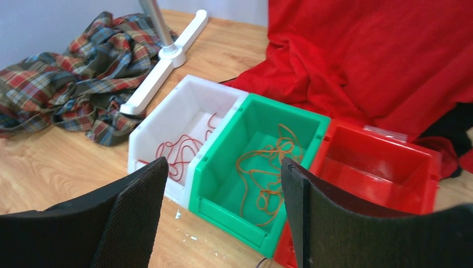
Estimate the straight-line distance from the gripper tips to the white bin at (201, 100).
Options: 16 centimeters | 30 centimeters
30 centimeters
